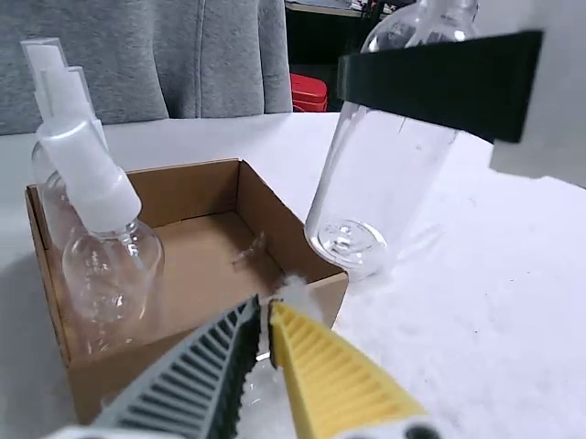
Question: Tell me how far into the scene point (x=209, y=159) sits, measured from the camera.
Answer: Approximately 0.436 metres

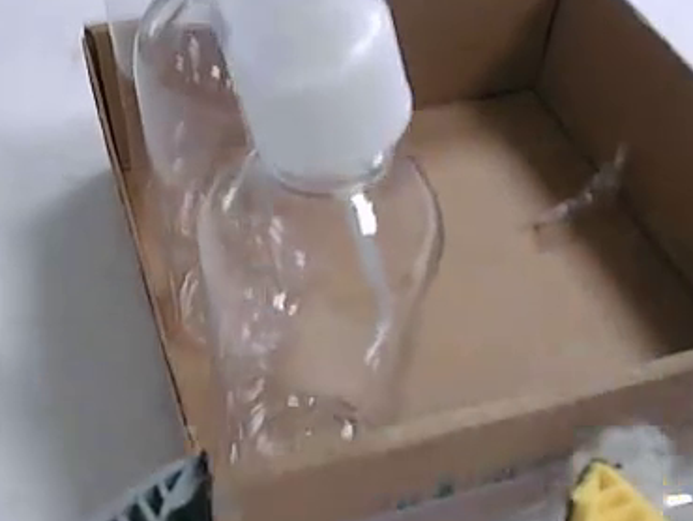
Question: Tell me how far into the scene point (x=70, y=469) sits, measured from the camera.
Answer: Approximately 0.201 metres

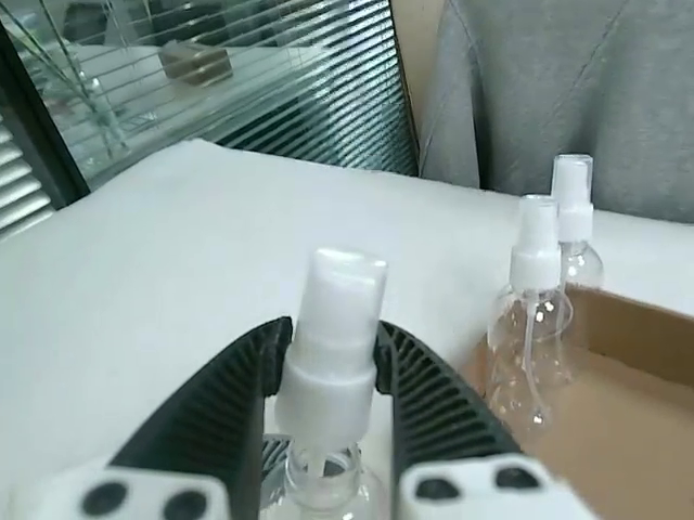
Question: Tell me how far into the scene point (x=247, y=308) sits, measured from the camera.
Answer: Approximately 0.410 metres

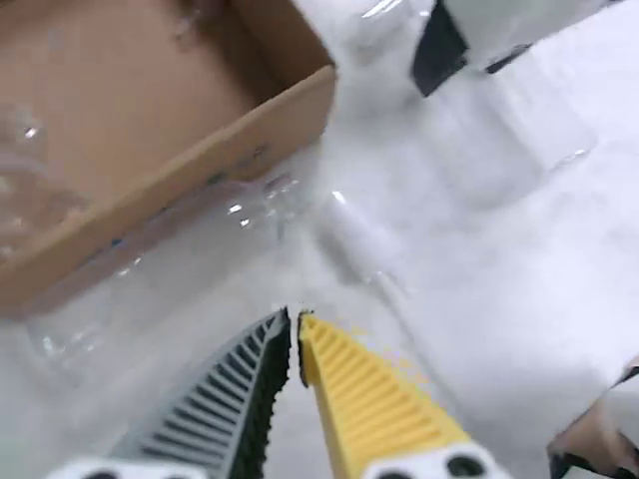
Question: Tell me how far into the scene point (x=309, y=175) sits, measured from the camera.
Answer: Approximately 0.226 metres

